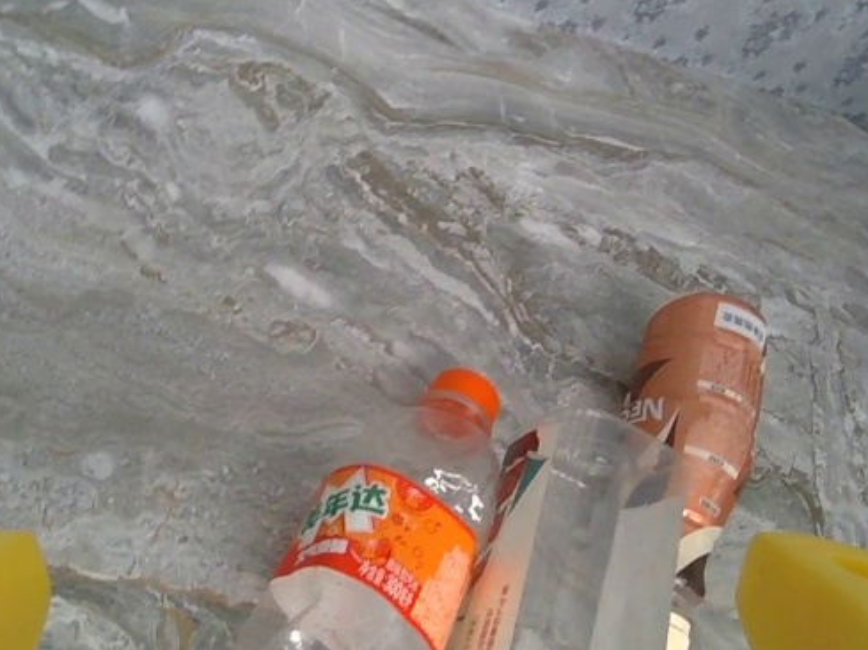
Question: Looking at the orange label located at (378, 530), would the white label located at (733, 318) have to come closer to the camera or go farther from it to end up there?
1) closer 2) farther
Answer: 1

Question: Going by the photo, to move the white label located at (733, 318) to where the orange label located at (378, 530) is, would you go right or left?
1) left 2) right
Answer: 1

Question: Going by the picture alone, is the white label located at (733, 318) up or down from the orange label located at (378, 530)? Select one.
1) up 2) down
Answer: 1

